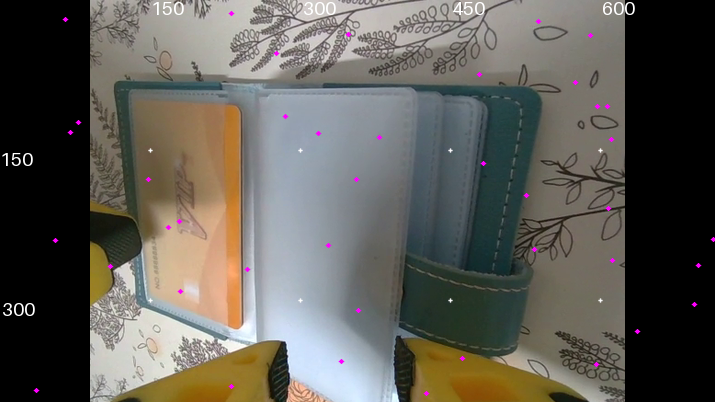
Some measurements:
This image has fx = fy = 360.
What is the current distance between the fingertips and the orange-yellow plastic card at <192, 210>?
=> around 0.083 m
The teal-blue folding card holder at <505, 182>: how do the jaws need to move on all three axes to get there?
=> 0.039 m right; 0.043 m up; 0.012 m forward
